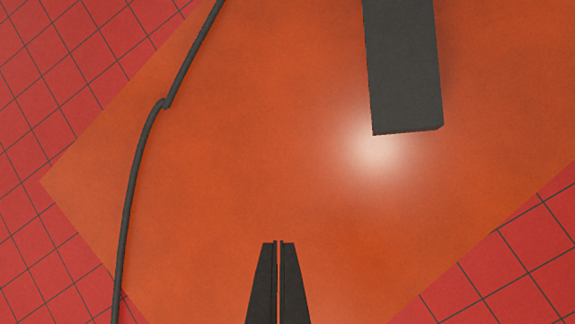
Operator: Looking down from my wrist, is the surface at (303,164) off to my left? Return a boolean.
Robot: False
Operator: How far should you strafe to line up with the block? A rough figure will do.
Robot: It's 0.07m right.
Operator: The gripper needs to line up with the surface at (380,301); what side-to-side move does that take? A rough figure will do.
Robot: 0.06m right, more or less.
Operator: How far away along the pointing direction is the block from the gripper fingertips? A rough figure will do.
Robot: Close to 0.13m.
Operator: In gripper-forward terms, how far away is the surface at (380,301) from the tips? A rough figure will do.
Robot: 0.07m forward.
Operator: What's the spacing between the jaw tips and the surface at (538,48)? A rough figure will do.
Robot: The surface at (538,48) is 0.21m away.
Operator: What's the camera's distance to the surface at (303,164)? A rough figure will do.
Robot: The camera is 0.26m from the surface at (303,164).
